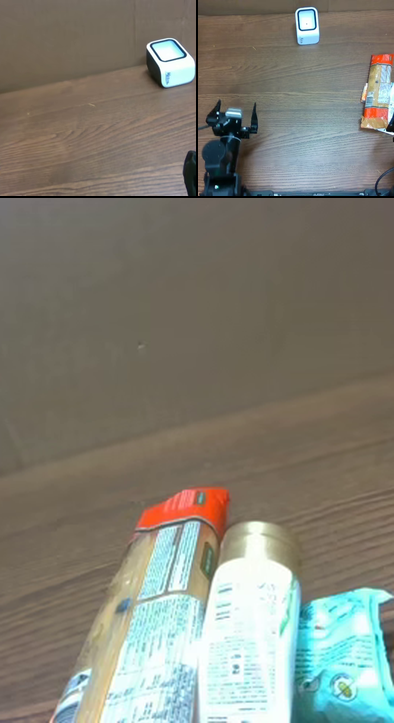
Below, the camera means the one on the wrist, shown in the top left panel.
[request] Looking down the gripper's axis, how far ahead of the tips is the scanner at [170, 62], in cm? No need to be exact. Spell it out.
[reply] Thirty-six centimetres.
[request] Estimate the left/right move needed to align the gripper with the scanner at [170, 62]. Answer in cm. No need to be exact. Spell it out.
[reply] Right by twenty-one centimetres.
